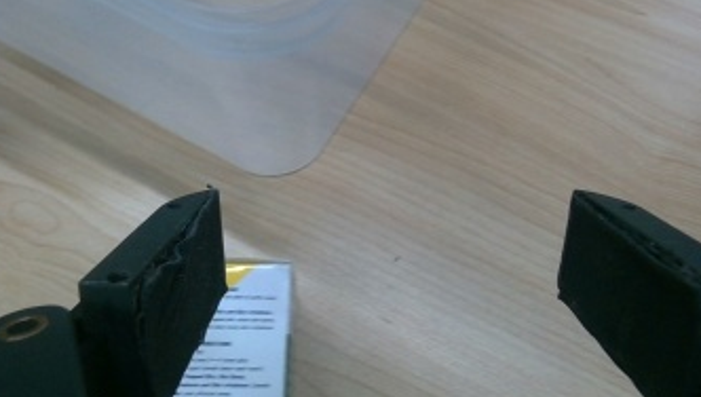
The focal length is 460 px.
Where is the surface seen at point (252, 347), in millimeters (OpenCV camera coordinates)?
(-30, 46, 143)

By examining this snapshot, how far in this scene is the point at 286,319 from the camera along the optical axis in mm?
147

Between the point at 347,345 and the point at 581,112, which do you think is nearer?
the point at 347,345

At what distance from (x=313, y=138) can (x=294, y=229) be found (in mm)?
43

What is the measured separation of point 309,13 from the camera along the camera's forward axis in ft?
0.430

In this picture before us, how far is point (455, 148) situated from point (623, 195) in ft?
0.285

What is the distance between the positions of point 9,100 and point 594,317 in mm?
270

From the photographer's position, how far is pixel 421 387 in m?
0.184

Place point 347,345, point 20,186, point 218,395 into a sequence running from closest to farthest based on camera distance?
point 218,395
point 347,345
point 20,186

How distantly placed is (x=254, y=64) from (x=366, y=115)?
110 millimetres

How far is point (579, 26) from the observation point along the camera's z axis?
0.905 feet

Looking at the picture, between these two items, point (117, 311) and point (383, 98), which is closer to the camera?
point (117, 311)

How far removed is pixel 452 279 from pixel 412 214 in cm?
3.5

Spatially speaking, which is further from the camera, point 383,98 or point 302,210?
point 383,98

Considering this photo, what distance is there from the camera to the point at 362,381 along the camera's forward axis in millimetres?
184

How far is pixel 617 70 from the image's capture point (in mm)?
263

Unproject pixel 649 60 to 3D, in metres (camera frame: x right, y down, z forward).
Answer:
(0.177, -0.082, 0.268)

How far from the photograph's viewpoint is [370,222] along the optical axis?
0.699ft

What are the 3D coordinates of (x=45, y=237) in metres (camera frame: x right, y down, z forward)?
(-0.134, 0.017, 0.200)

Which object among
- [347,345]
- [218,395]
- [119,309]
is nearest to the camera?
[119,309]

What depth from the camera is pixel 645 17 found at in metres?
0.282

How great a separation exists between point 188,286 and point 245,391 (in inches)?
2.81

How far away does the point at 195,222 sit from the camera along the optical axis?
83mm
